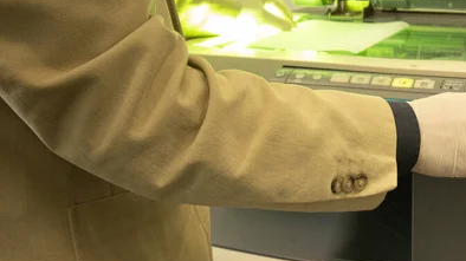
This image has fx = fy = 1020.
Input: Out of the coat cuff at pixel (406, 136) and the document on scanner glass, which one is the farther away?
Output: the document on scanner glass
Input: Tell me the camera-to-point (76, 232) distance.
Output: 104.8 centimeters
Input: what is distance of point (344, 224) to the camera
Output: 137.5 centimeters
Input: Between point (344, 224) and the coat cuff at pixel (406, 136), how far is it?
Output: 33.0 centimeters
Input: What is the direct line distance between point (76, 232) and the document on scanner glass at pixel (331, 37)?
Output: 66.4 centimeters
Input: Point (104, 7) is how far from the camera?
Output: 94.6 centimeters
